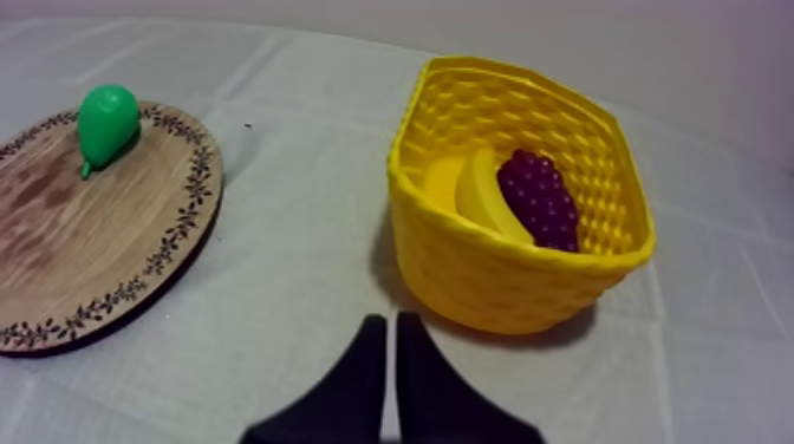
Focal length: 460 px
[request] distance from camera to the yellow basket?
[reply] 10.3 inches
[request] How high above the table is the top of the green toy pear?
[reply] 2.4 inches
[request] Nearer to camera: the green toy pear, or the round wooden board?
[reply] The round wooden board
